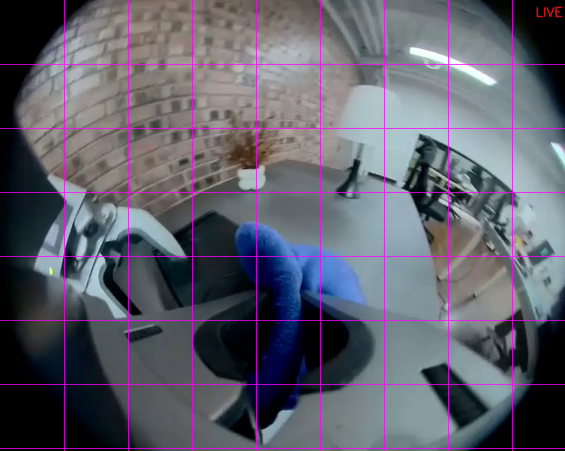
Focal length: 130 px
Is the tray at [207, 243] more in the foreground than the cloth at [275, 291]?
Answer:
No.
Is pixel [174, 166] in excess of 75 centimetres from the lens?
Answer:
No.
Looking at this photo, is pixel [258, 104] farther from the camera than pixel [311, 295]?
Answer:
Yes.
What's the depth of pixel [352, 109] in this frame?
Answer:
Around 28.6 centimetres.
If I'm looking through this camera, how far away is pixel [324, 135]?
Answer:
Around 140.7 centimetres.
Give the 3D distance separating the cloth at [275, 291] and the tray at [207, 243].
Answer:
Around 15.6 centimetres.
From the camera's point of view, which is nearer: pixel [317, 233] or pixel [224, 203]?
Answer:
Pixel [317, 233].
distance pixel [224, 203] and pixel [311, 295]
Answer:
Around 42.1 centimetres.
